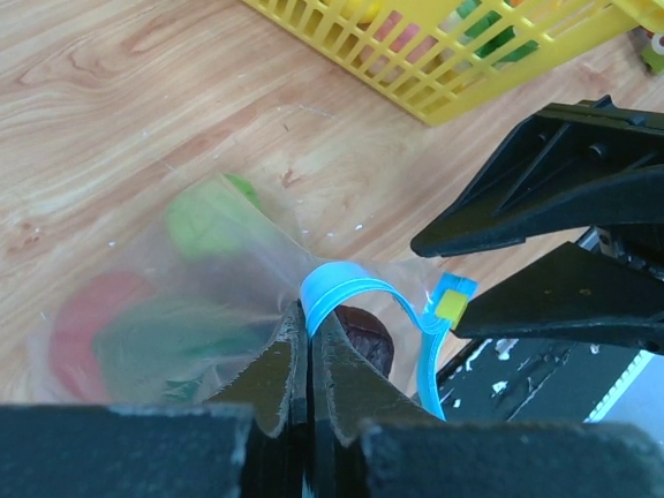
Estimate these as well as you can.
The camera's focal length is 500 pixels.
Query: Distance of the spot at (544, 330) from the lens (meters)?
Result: Its depth is about 0.215 meters.
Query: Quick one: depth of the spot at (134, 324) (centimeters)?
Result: The depth is 35.1 centimeters.
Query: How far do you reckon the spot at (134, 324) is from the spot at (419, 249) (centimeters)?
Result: About 23.1 centimeters, straight-line.
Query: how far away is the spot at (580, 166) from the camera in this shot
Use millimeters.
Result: I'd say 197 millimeters.
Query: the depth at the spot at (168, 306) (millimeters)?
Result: Approximately 360 millimeters.
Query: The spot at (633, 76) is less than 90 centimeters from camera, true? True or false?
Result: True.
